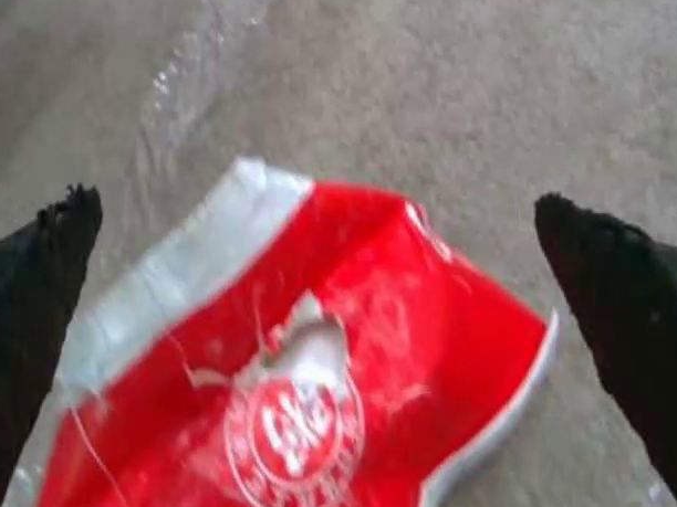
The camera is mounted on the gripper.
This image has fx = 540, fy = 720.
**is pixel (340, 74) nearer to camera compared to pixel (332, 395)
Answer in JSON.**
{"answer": false}

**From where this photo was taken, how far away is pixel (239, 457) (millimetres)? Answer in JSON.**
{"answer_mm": 145}

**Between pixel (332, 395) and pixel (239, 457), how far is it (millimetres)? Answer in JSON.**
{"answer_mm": 29}

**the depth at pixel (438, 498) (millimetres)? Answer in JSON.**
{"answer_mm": 164}

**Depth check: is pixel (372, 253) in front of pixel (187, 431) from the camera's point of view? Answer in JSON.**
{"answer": false}

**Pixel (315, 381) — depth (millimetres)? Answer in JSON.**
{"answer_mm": 155}

